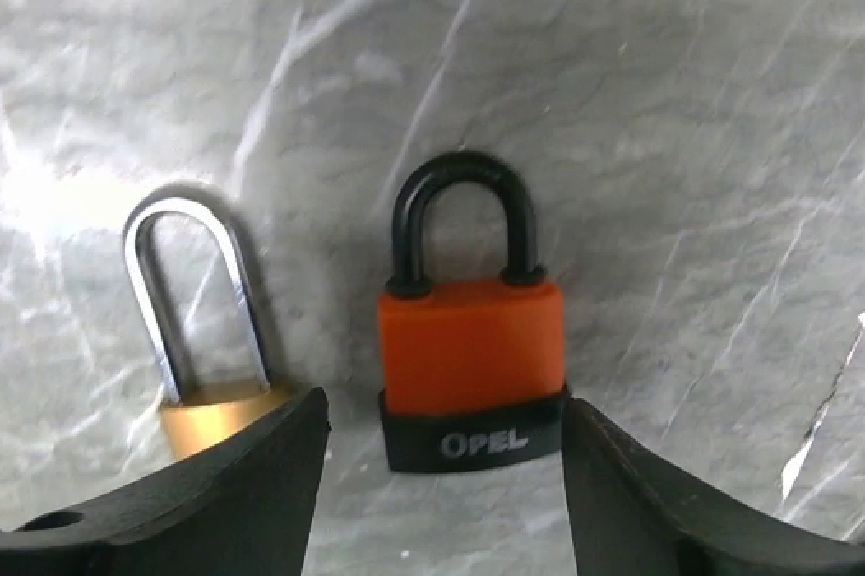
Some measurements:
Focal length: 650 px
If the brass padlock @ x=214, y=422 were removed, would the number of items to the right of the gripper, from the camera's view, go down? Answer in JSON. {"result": "no"}
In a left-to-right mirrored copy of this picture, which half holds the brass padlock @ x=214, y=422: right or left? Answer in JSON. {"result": "right"}
